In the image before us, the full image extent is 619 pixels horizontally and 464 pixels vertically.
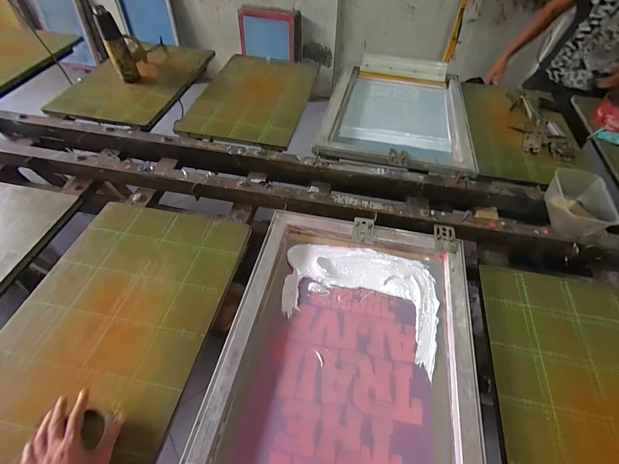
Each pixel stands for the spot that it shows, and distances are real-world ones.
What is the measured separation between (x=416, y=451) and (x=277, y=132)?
96.2cm

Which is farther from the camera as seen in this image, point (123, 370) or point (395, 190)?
point (395, 190)

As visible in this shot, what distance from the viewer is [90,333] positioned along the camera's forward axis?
24.26 inches

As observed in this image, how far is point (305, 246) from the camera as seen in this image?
74.4 centimetres

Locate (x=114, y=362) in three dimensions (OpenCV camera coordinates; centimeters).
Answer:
(-36.9, 24.8, 58.3)

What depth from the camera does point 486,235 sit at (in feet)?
2.592

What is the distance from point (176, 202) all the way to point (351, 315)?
5.542ft

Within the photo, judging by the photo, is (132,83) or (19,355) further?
(132,83)

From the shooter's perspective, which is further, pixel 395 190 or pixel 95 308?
pixel 395 190

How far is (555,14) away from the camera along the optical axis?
129.6 centimetres

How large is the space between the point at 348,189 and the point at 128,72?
0.994 metres

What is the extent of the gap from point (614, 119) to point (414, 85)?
695 mm

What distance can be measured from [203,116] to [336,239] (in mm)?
693

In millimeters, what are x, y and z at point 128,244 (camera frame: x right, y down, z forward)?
(-443, 32, 762)

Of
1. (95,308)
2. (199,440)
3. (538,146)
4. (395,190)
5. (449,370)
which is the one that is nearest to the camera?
(199,440)

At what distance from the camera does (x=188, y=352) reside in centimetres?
59.3

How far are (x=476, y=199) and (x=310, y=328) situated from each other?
591mm

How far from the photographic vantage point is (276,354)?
1.935 feet

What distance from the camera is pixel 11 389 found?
55.2cm

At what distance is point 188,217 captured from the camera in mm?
818

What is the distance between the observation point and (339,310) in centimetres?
64.5

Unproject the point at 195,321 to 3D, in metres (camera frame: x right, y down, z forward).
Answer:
(-0.236, 0.187, 0.634)

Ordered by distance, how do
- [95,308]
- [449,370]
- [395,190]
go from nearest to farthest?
[449,370] < [95,308] < [395,190]
